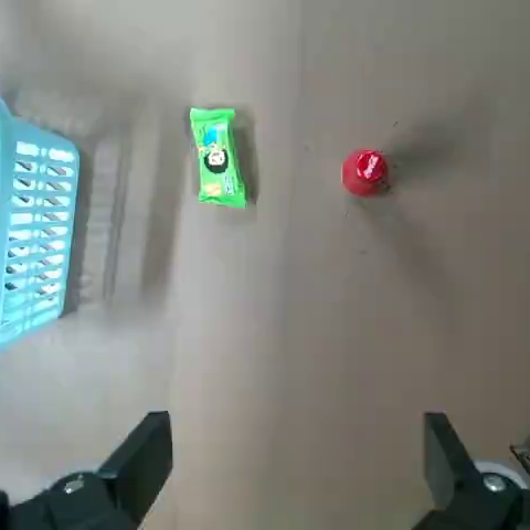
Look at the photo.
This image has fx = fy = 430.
What two moves in the plane at right angles to the fingers would put the TCP in line with the green snack packet?
=> 11.9 centimetres to the left, 11.0 centimetres up
How far should the end effector advance along its axis to be level with the green snack packet?
=> 39.4 centimetres
